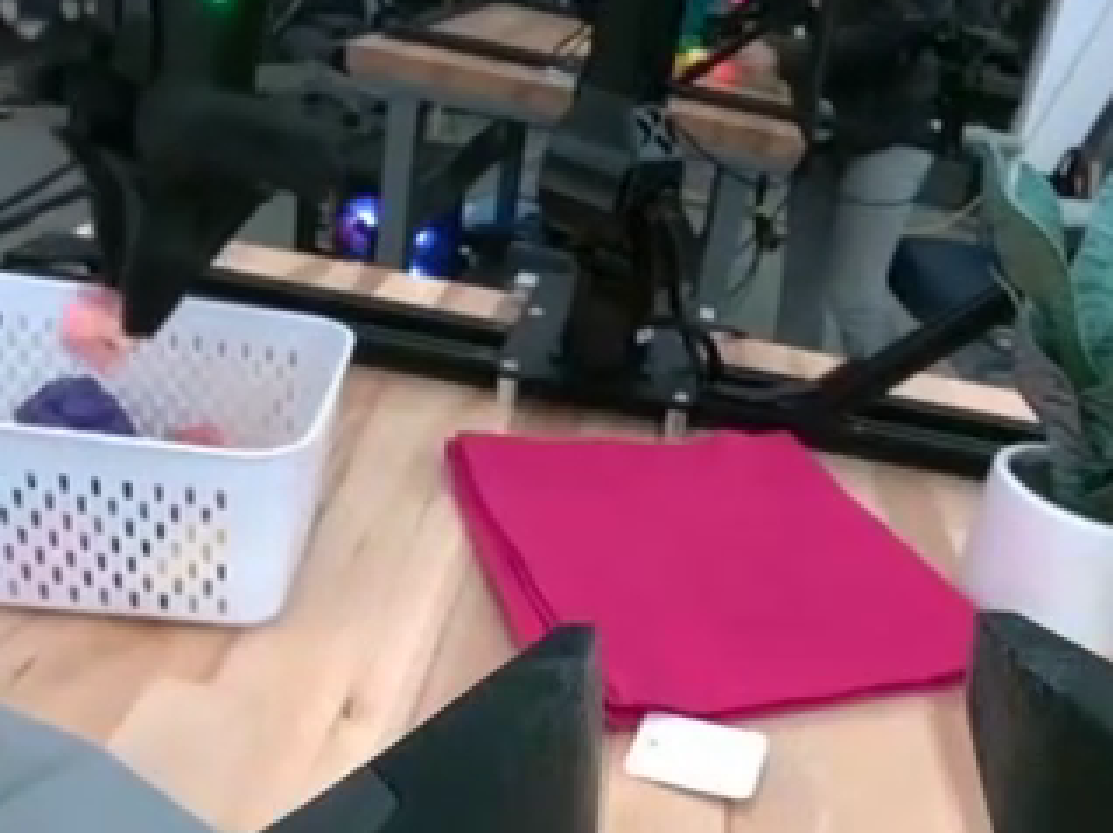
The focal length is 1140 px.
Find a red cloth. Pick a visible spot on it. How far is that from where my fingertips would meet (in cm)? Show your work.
Where the fingertips would meet: pixel (781, 668), depth ≈ 11.0 cm
Red cloth: pixel (761, 603), depth ≈ 53.7 cm
Forward = object depth − fingertip depth = 53.7 − 11.0 = 42.7 cm
Right of the fingertips ≈ 3.0 cm
Down from the fingertips ≈ 4.4 cm
Distance = √(forward² + right² + down²) = √(42.7² + 3.0² + 4.4²) = 43.0 cm
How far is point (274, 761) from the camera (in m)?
0.398
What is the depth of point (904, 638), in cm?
53.3
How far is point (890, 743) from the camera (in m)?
0.474
